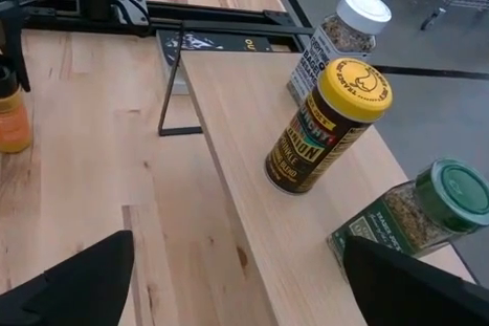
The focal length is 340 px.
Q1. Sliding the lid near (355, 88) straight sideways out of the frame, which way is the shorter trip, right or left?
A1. right

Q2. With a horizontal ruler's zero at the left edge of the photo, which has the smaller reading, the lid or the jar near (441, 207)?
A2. the lid

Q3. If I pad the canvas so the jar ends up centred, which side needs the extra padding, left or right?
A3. right

